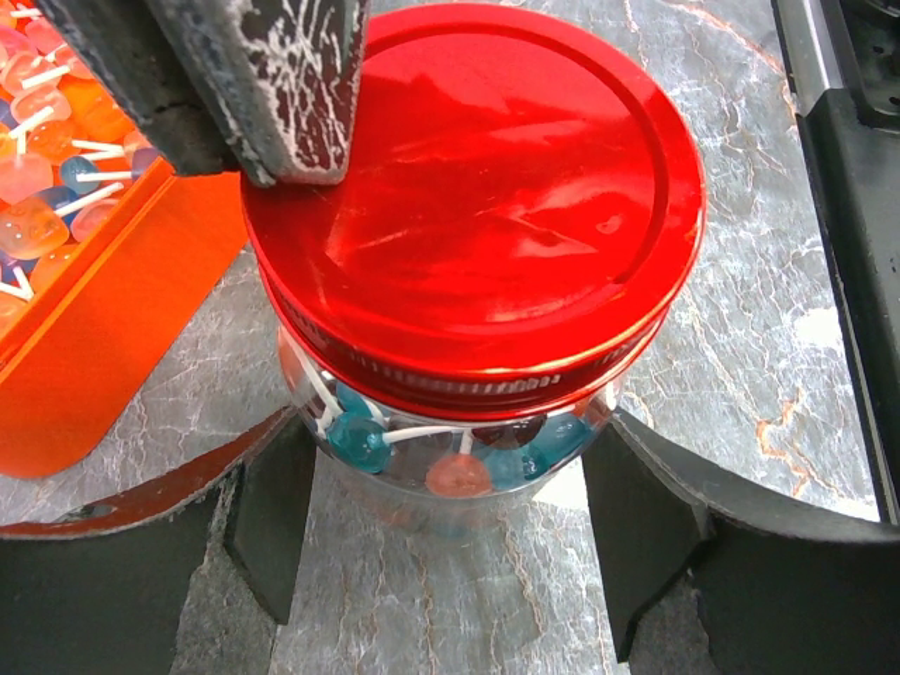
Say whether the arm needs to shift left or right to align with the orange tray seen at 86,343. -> Left
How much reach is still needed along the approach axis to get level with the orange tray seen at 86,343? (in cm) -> 2.3 centimeters
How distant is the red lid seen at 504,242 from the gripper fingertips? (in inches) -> 3.4 inches
